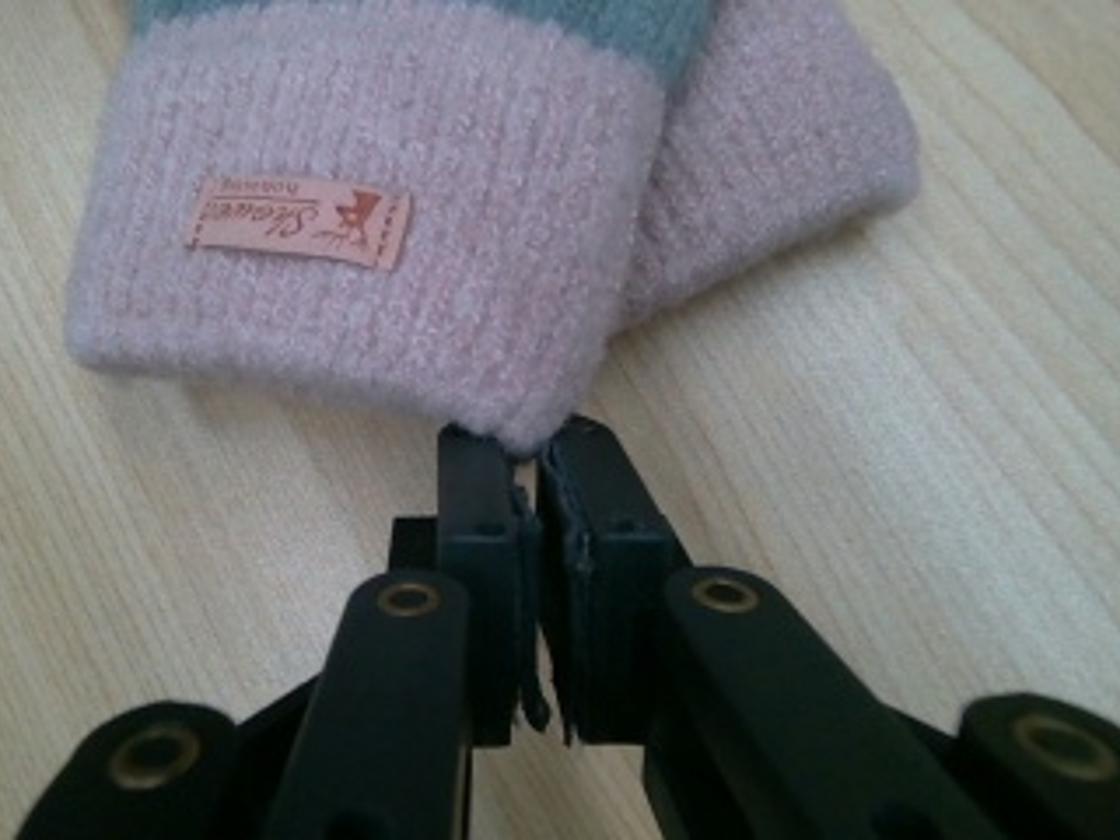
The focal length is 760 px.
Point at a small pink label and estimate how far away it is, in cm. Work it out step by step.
Position in the image: (299, 218)
Endpoints: (197, 206), (405, 231)
Size in pixels = √((405 - 197)² + (231 - 206)²) = 209 px
True size ≈ 3.1 cm
Depth = focal length × true size / size in pixels = 760 × 3.1 / 209 = 11.3 cm
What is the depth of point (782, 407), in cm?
11.9
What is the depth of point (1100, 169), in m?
0.118
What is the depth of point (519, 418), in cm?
8.9
